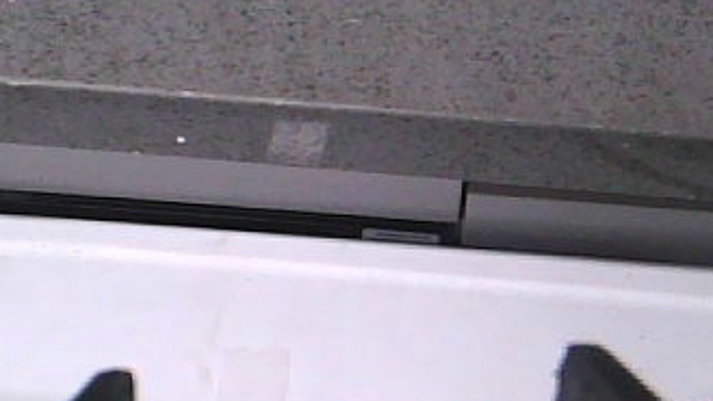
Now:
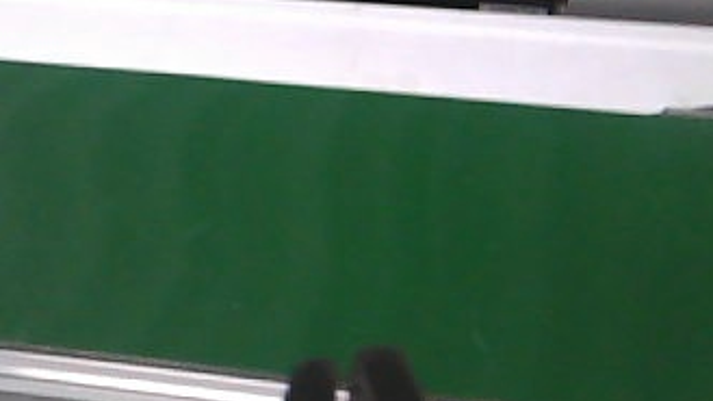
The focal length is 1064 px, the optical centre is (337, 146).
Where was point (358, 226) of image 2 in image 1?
out of view
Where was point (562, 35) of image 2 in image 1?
[456, 279]
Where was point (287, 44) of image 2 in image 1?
[137, 302]
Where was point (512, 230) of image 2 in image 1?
out of view
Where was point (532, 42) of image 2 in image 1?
[421, 291]
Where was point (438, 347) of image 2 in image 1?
out of view
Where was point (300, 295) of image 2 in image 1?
out of view
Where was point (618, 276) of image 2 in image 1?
out of view
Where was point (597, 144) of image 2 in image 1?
out of view
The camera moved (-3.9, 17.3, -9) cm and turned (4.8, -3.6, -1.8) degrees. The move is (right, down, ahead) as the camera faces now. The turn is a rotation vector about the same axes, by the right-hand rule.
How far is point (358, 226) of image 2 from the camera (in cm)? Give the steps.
Same point in image 1: out of view, so can't triangulate
Depth ≈ 38.1 cm
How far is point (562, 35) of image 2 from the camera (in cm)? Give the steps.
Same point in image 1: (456, 279)
Lens distortion: small
With the camera's turn undone = (456, 279) rotated by (-4.8, 3.6, 1.8) degrees = (521, 377)
Shift in y = 377 - 35 = 342 px
Pixels from centre = 377 - 146 = 231 px
Depth = (focal length · move down - pixels from centre · move ahead) / shift = (1064 · 17.3 - 231 · (-9)) / 342 = (18407.2 - (-2079)) / 342 = 20486.2 / 342 = 59.9 cm
